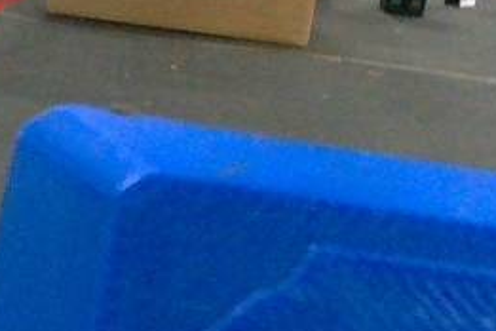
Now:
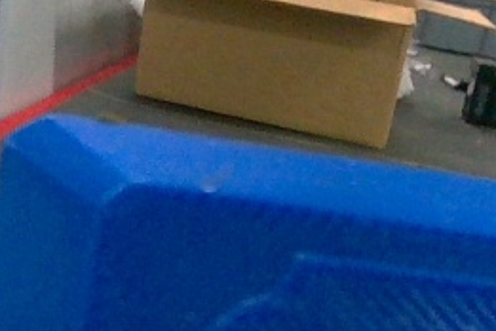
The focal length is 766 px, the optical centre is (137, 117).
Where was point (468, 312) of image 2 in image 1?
on the gripper
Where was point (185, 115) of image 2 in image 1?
[101, 30]
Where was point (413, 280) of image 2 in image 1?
on the gripper
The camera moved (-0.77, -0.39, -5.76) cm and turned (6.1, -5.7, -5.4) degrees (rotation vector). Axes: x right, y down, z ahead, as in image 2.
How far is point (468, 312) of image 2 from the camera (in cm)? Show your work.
Same point in image 1: it moves with the camera, so can't triangulate
Depth by eye ≈ 7.3 cm
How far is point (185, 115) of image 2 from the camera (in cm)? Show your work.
Same point in image 1: (101, 30)
Lens distortion: small
Corrected for the turn = (101, 30) rotated by (-6.1, 5.7, 5.4) degrees = (182, 112)
Parallax in x = 182 - 185 = -3 px, too small to triangulate
Depth by eye ≈ 140.6 cm
